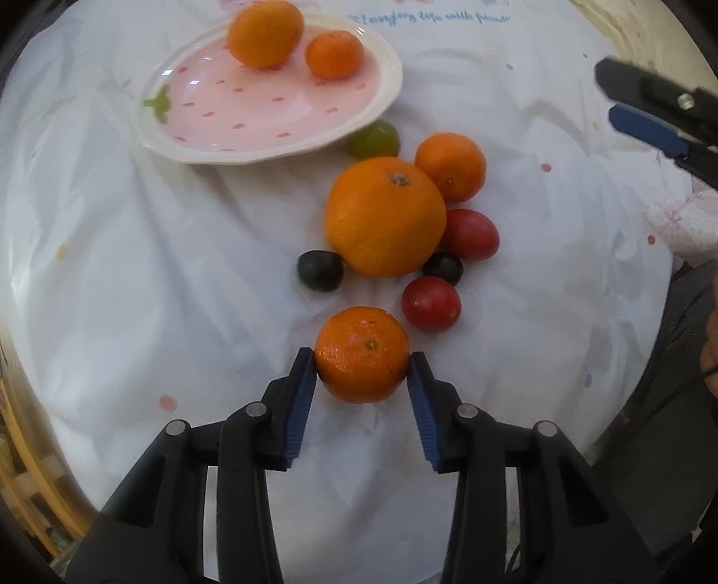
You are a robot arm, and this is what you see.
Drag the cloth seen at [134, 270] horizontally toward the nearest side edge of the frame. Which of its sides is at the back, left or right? right
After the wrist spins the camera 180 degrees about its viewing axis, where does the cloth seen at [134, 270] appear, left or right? right
